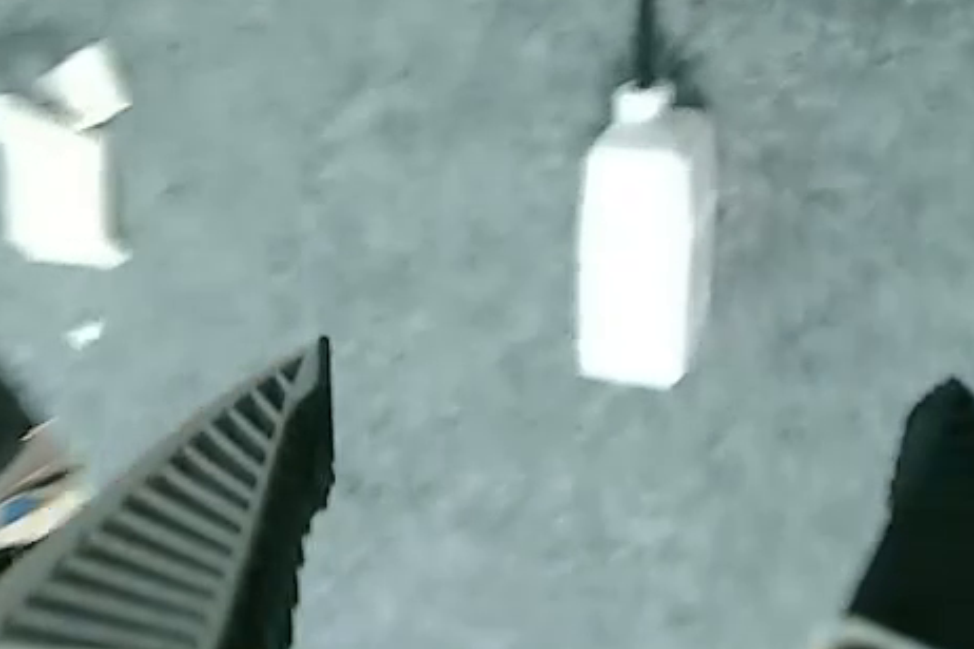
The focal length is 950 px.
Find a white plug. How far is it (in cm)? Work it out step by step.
Location: (650, 173)
Opposite edges: (637, 385), (653, 86)
Size in the image = √((653 − 637)² + (385 − 86)²) = 299 px
Real size ≈ 6.0 cm
Depth = focal length × real size / size in the image = 950 × 6.0 / 299 = 19.1 cm
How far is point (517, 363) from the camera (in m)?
0.24
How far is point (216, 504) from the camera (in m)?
0.09
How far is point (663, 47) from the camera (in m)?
0.19
